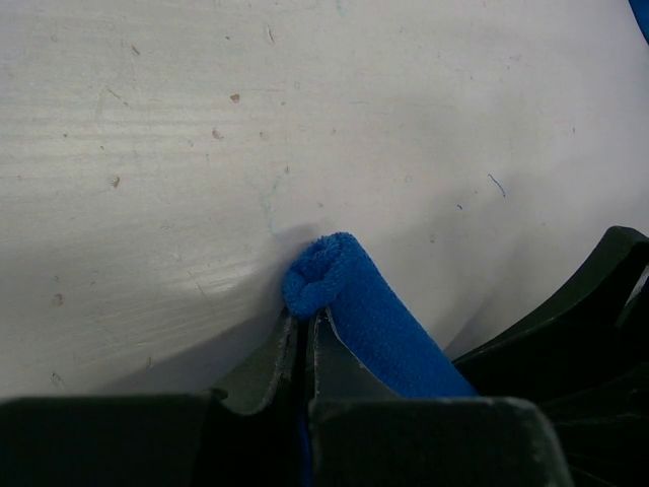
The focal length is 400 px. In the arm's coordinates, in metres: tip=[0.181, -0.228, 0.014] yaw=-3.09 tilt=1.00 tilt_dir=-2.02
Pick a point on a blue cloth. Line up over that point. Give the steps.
Blue cloth: at (335, 274)
Going straight down, the gripper lands at: (309, 312)
Gap right in the picture: about 0.001 m
Gap up in the picture: about 0.015 m
Picture right, in the arm's axes = (cos(yaw), sin(yaw)) = (cos(-3.09), sin(-3.09)) = (-0.999, -0.052)
Picture up, in the arm's axes = (-sin(yaw), cos(yaw)) = (0.052, -0.999)
Move = gap right * picture right + gap up * picture up = 0.001 * (-0.999, -0.052) + 0.015 * (0.052, -0.999) = (0.000, -0.015) m
Goal = tip + move = (0.181, -0.228) + (0.000, -0.015) = (0.181, -0.243) m
Length of the move = sqrt(0.000^2 + (-0.015)^2) = 0.015 m
Lined up already (within 0.02 m)? 0.015 < 0.02, so yes
